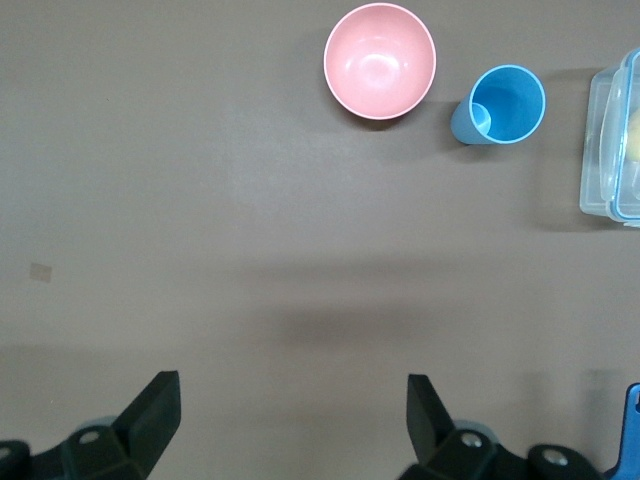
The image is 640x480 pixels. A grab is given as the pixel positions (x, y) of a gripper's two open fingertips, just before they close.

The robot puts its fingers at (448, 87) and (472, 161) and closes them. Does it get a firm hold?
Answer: No

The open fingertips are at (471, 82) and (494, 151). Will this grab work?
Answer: Yes

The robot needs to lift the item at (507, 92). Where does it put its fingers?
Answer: [[466, 85], [495, 150]]

